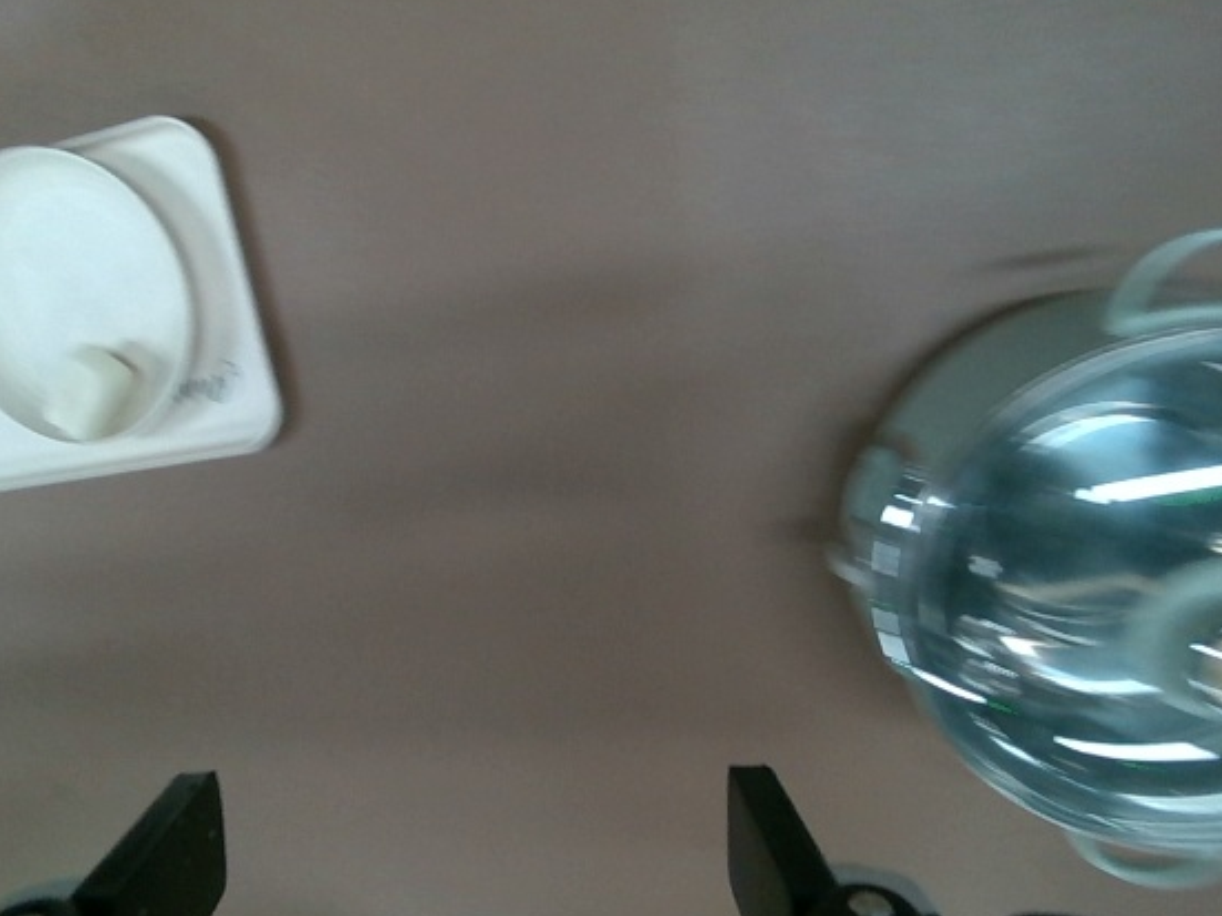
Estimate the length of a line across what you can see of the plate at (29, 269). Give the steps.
Physical size ≈ 20.0 cm
Opposite edges: (25, 146), (103, 435)
Size in the image = √((103 - 25)² + (435 - 146)²) = 299 px
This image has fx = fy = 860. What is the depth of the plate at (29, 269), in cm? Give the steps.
Distance = focal length · physical size / size in the image = 860 · 20.0 / 299 = 57.5 cm
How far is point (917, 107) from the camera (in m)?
0.449
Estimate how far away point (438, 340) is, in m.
0.549
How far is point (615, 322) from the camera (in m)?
0.519
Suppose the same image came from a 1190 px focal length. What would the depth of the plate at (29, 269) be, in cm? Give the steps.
Distance = focal length · physical size / size in the image = 1190 · 20.0 / 299 = 79.6 cm
